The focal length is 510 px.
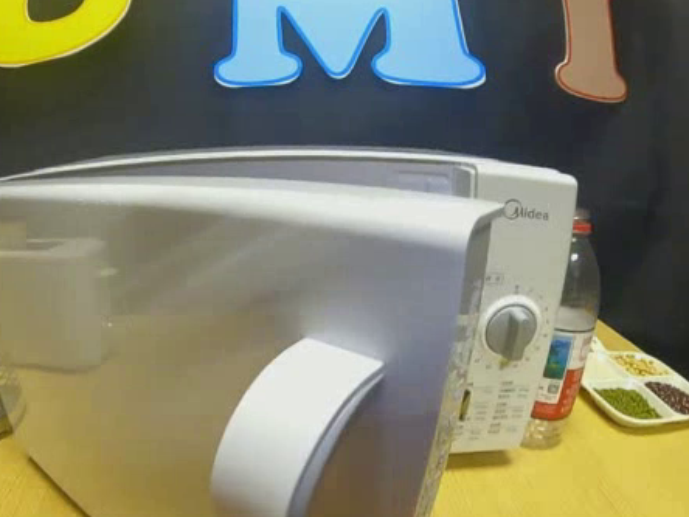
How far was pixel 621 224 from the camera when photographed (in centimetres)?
71.7

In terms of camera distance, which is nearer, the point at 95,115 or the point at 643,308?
the point at 95,115

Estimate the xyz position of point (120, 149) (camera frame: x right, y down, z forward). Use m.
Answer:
(-0.295, -0.186, 0.642)

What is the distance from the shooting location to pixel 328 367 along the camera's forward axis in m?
0.104

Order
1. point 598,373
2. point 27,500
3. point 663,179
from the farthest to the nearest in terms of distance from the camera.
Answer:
point 663,179 > point 598,373 > point 27,500

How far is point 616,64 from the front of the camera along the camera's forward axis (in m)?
0.654

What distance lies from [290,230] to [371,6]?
0.640 meters

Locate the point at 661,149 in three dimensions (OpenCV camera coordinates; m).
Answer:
(0.514, -0.235, 0.691)

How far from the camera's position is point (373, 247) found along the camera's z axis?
0.103m

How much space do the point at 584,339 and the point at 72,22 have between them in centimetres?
76.2

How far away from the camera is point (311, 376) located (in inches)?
4.04

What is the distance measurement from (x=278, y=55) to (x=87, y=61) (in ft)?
0.861

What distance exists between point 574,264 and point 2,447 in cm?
50.2

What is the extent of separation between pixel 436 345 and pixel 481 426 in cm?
29.2

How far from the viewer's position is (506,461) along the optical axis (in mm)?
366

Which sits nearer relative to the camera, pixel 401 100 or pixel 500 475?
pixel 500 475

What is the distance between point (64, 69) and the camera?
1.970 feet

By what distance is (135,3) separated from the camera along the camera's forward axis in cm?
59.2

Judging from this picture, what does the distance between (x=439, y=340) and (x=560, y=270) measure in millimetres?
256

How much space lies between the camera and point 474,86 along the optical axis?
2.131ft

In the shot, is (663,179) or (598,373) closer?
(598,373)

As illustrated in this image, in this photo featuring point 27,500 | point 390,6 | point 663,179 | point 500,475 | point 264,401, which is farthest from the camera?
point 663,179

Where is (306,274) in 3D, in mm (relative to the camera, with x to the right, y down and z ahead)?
(-8, 4, 111)
